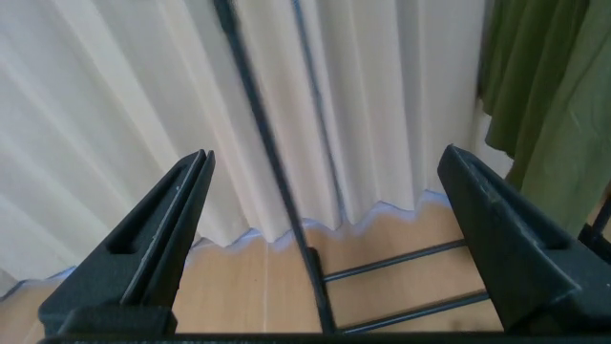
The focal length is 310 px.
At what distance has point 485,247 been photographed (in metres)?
0.10

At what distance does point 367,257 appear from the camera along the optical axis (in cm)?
95.7

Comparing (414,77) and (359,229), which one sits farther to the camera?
(359,229)

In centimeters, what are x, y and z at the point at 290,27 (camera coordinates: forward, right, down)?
(59.8, -2.1, -27.9)

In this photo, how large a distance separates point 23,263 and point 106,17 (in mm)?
1014

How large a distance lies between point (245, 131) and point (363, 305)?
564mm

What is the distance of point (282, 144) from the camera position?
2.631 ft

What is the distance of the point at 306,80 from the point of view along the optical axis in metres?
0.66

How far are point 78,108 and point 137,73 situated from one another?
0.17m

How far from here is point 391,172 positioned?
862mm

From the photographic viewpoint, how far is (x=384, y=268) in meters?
0.92

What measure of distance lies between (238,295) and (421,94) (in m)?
0.78

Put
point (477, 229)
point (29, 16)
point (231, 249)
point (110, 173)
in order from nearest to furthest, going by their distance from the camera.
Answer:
point (477, 229)
point (29, 16)
point (110, 173)
point (231, 249)

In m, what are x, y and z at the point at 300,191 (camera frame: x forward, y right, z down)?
(0.894, -0.004, 0.057)

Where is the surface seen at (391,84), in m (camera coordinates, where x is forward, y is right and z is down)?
(0.693, 0.202, -0.195)

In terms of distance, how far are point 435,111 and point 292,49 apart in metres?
0.40

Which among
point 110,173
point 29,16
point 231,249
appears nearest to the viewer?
point 29,16

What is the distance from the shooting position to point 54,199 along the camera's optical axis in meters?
0.86

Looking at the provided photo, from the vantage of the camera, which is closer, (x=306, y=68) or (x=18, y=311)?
(x=306, y=68)

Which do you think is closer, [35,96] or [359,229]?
[35,96]

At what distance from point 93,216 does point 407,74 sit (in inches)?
37.06

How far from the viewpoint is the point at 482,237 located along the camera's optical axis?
0.11 meters

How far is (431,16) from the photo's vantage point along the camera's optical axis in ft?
2.07
